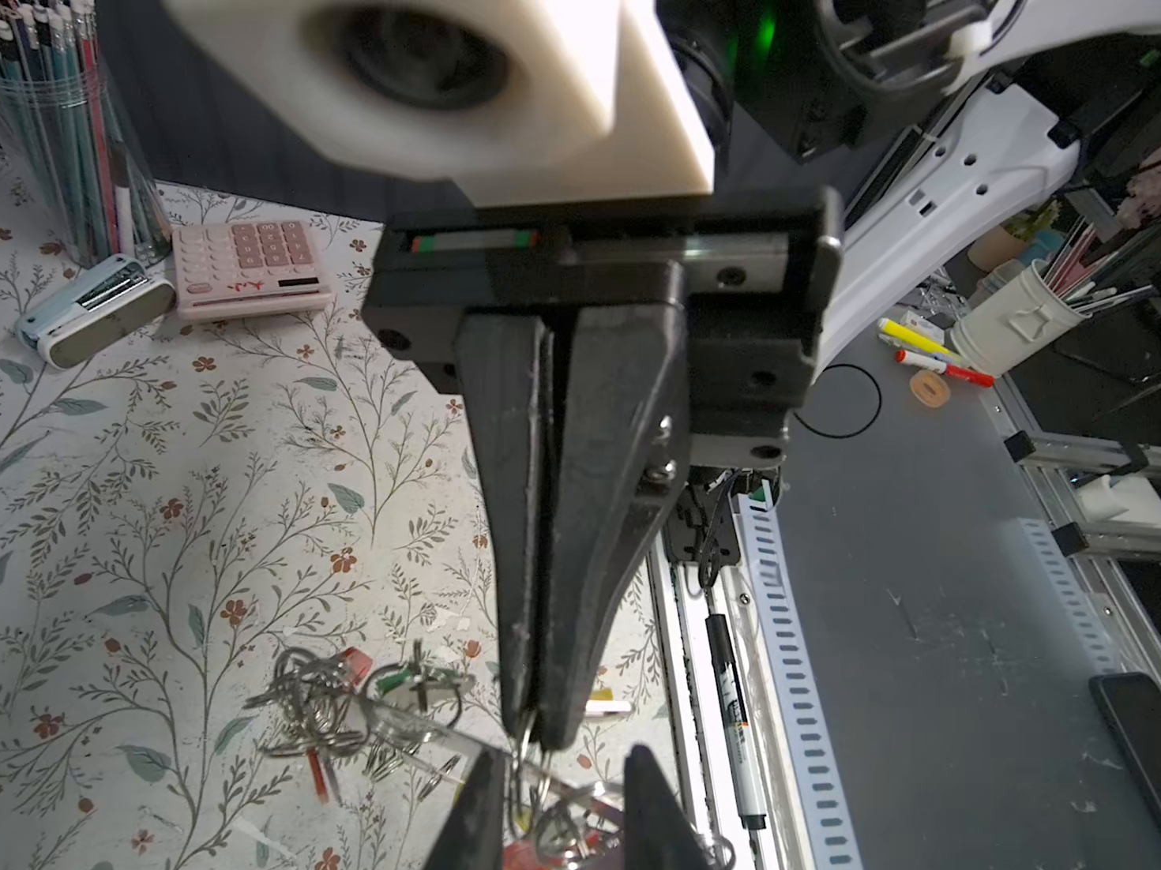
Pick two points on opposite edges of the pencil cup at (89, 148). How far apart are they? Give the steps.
Actual size ≈ 8.4 cm
Edge pixels: (30, 182), (129, 126)
Size in pixels = √((129 - 30)² + (182 - 126)²) = 114 px
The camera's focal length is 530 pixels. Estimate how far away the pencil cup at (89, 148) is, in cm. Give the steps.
Distance from the camera = focal length · actual size / size in pixels = 530 · 8.4 / 114 = 39.1 cm
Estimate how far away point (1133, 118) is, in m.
0.28
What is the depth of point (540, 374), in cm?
10.6
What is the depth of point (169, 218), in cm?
50.1
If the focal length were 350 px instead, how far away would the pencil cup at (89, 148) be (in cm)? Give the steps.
Distance from the camera = focal length · actual size / size in pixels = 350 · 8.4 / 114 = 25.8 cm
